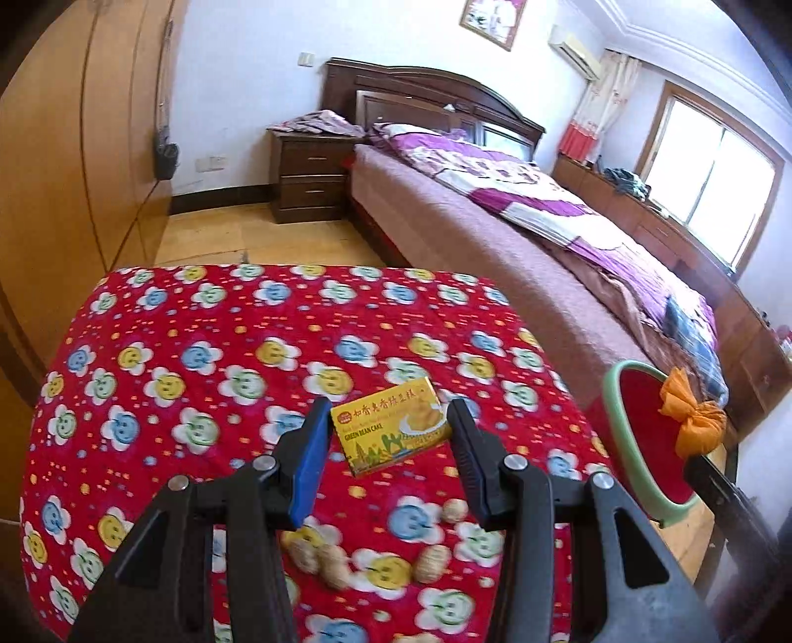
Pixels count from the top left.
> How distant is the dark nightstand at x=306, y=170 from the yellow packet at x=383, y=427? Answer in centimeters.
I get 161.6 cm.
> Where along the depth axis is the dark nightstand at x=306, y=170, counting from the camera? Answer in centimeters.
Around 140.1 cm.
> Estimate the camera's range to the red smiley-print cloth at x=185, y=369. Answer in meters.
About 0.217 m.
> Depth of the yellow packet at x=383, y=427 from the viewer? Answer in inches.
The yellow packet at x=383, y=427 sits about 4.1 in away.
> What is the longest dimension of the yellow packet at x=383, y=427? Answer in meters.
Around 0.039 m, longest side.
